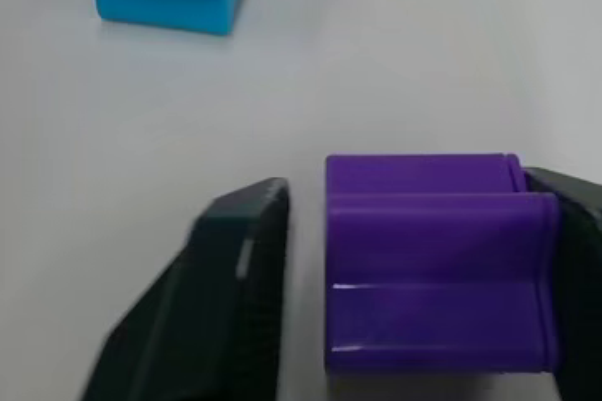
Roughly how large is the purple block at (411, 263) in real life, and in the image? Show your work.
Real size ≈ 2.9 cm
Opposite edges: (327, 263), (549, 263)
Size in the image = 549 - 327 = 222 px
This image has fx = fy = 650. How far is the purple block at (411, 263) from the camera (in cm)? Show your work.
Depth = focal length · real size / size in the image = 650 · 2.9 / 222 = 8.5 cm
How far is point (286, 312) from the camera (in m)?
0.103
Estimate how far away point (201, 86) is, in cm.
13.2
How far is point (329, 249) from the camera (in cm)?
8.4
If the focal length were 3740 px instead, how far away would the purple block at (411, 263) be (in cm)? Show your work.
Depth = focal length · real size / size in the image = 3740 · 2.9 / 222 = 48.9 cm
